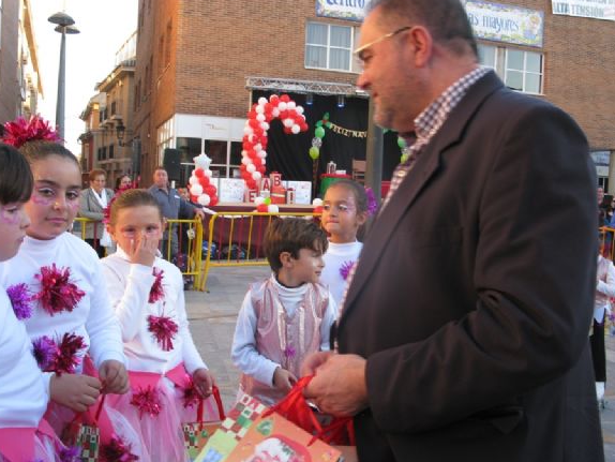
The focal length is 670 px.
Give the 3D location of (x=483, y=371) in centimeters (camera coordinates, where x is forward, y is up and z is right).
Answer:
(144, -30, 38)

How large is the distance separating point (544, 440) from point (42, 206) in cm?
212

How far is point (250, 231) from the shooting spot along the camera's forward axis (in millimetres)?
12940

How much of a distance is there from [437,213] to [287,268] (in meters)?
1.99

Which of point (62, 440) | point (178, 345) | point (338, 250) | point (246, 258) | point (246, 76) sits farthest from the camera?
point (246, 76)

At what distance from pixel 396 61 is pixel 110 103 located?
5435cm

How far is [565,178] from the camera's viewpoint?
1461 mm

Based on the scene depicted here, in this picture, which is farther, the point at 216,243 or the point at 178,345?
the point at 216,243

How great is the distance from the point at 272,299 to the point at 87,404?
1.16 metres

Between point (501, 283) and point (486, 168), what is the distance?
0.90 feet

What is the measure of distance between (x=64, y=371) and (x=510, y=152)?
198cm

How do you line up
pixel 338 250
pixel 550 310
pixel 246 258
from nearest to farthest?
pixel 550 310, pixel 338 250, pixel 246 258

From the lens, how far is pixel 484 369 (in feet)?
4.73

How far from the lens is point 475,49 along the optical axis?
184cm

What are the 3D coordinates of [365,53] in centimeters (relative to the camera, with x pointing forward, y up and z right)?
(191, 50, 17)

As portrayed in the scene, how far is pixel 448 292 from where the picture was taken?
5.25ft

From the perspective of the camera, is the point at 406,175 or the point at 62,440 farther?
the point at 62,440

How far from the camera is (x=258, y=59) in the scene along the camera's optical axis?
2267 cm

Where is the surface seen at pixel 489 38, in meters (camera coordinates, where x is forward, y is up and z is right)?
(25.58, 7.33, 6.91)

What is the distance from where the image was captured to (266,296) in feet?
11.4

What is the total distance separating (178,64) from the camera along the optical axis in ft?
72.1

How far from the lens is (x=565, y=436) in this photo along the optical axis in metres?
1.64

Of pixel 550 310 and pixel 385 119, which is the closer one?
pixel 550 310
